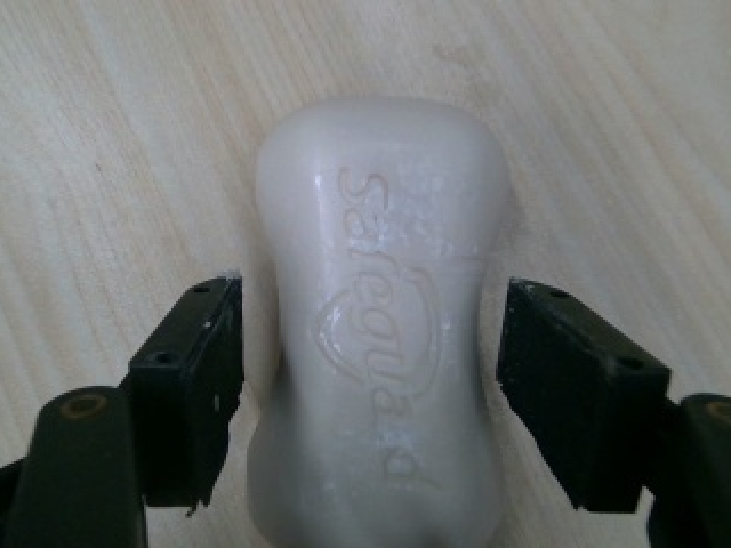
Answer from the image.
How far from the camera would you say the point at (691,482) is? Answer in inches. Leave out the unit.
2.3
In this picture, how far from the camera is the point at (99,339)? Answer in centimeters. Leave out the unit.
11.5
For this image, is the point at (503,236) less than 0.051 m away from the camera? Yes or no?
no
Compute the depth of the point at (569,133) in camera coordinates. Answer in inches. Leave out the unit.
5.0
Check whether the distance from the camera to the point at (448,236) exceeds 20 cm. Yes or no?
no
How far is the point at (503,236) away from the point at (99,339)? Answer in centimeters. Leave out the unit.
10.1
